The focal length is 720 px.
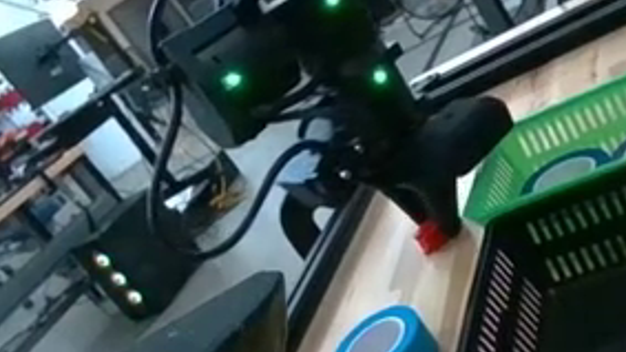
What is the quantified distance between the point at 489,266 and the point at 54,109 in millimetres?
3706

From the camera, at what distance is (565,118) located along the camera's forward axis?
0.465m

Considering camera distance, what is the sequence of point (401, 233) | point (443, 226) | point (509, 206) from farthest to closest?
point (401, 233) → point (443, 226) → point (509, 206)

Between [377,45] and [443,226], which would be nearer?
[377,45]

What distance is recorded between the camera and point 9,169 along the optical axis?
3.790 meters

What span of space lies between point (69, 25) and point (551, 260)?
4.435m

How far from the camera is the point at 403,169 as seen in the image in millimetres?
474

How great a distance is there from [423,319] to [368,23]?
195 millimetres

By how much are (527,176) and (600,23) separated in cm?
30.8

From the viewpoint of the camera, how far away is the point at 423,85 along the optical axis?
85.6cm

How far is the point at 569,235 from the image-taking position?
1.246 feet

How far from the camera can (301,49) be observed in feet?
1.491

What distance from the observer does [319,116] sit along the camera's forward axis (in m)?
0.473

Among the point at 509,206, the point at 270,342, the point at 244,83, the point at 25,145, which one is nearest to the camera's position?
the point at 270,342

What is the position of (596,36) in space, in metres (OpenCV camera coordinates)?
(0.293, -0.145, 0.711)

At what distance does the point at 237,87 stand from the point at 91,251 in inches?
128.54

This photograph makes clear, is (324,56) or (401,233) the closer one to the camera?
(324,56)

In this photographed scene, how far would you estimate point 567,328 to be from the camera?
35.8 centimetres

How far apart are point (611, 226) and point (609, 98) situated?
0.116m

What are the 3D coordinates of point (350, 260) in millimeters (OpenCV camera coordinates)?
(34, 71, 607)

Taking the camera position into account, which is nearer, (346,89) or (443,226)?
(346,89)

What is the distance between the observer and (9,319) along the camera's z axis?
376.3cm

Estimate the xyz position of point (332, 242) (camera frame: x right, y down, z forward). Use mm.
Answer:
(19, 58, 629)
